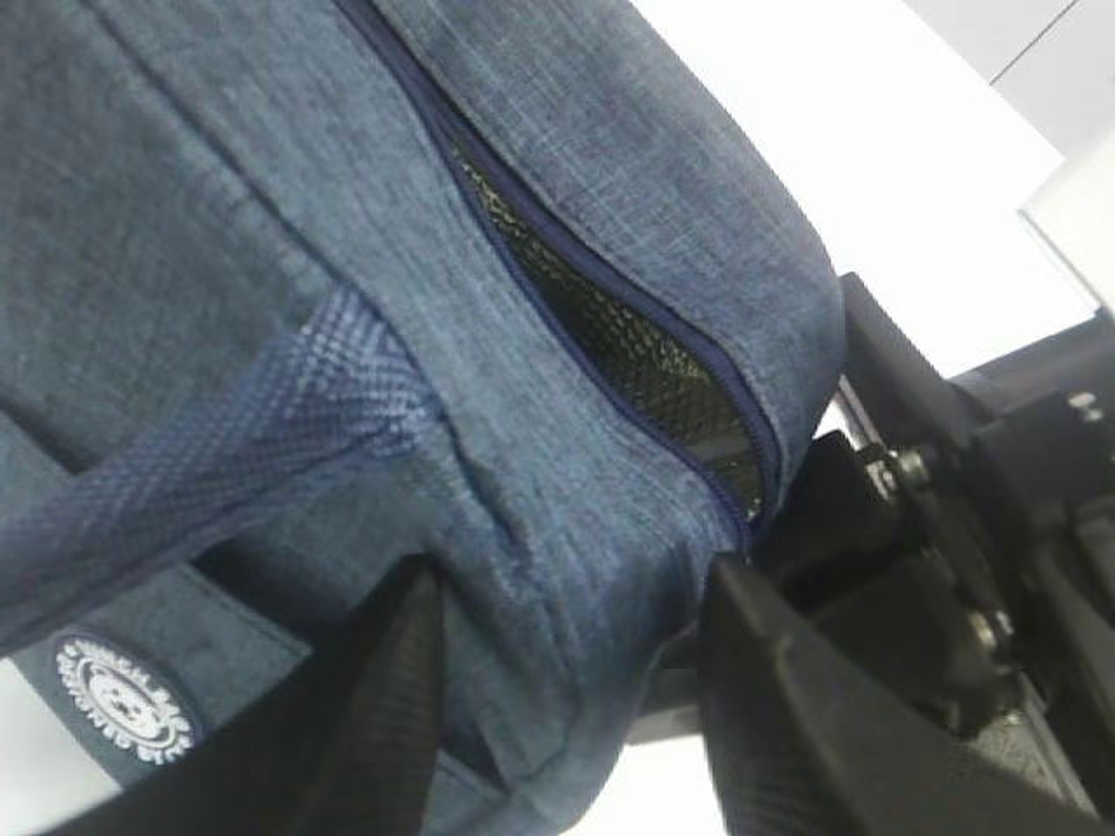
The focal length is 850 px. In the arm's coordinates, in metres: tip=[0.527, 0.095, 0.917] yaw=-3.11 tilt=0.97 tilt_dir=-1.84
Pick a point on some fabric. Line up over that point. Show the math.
Fabric: pixel (234, 195)
Where the gripper would land: (577, 644)
Error right in the image ≈ -0.056 m
Error up in the image ≈ 0.038 m
Image right, in the arm's axes = (cos(yaw), sin(yaw)) = (cos(-3.11), sin(-3.11)) = (-1.000, -0.032)
Image up, in the arm's axes = (-sin(yaw), cos(yaw)) = (0.032, -1.000)
Move = error right × image right + error up × image up = -0.056 × (-1.000, -0.032) + 0.038 × (0.032, -1.000) = (0.057, -0.036) m
Goal = tip + move = (0.527, 0.095) + (0.057, -0.036) = (0.584, 0.059) m
Distance to move = √(0.057² + (-0.036)²) = 0.067 m
Lined up before the move (within 0.02 m)? 0.067 ≥ 0.02, so no
